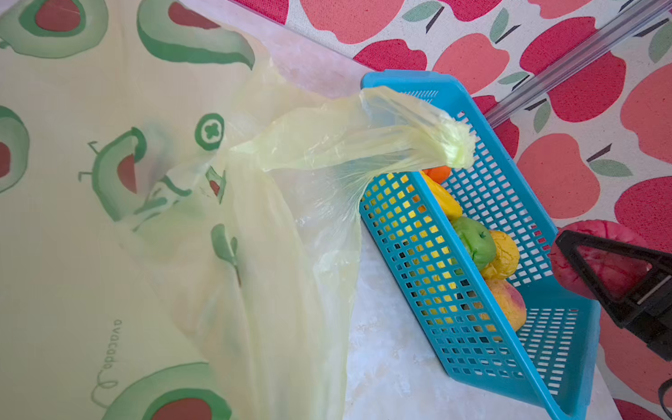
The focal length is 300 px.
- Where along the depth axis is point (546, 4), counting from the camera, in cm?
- 62.0 centimeters.
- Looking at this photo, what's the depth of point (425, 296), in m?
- 0.339 meters.
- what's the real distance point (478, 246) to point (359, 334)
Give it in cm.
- 16.8 centimeters.
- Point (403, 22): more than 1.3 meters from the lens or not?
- No.
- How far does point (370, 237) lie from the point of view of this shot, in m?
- 0.374 meters.
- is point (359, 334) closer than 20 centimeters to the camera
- No.
